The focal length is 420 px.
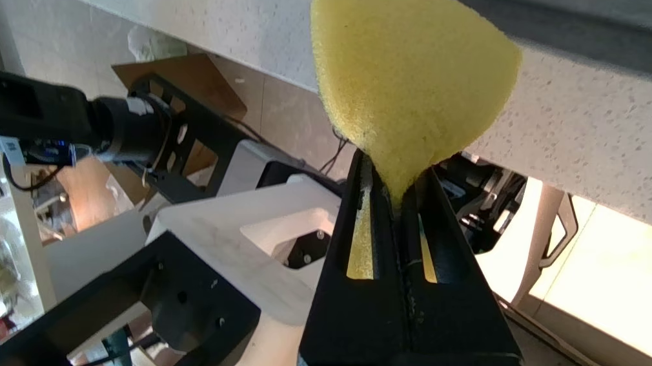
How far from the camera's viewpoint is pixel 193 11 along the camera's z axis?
1.630 ft

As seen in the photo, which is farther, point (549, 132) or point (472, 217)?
point (472, 217)

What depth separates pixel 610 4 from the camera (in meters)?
0.421

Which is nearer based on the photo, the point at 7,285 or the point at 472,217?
the point at 472,217

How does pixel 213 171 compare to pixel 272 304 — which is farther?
pixel 213 171

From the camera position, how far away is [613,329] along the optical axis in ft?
3.806

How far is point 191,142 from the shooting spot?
59.0cm

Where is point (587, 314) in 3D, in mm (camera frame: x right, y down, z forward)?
(770, 387, 1188)

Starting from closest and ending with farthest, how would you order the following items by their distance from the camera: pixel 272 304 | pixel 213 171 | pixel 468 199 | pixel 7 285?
1. pixel 272 304
2. pixel 213 171
3. pixel 468 199
4. pixel 7 285

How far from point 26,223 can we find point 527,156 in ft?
4.372

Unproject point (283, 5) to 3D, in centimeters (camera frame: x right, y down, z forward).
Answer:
(-4.3, -18.0, 42.2)

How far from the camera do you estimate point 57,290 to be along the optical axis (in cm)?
138.5

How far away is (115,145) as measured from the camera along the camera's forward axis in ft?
1.778

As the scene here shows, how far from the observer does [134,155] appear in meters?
0.574

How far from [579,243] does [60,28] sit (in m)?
2.620

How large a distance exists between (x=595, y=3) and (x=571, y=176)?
9.34 inches

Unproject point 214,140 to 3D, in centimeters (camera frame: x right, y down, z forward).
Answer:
(-14.8, -5.7, 56.8)

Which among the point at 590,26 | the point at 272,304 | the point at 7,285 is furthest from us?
the point at 7,285

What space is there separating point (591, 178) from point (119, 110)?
1.733 feet

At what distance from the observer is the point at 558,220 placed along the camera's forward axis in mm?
1000

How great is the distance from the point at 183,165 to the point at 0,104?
224mm

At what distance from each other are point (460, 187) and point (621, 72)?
824mm

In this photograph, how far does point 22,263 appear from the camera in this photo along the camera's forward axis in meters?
1.287
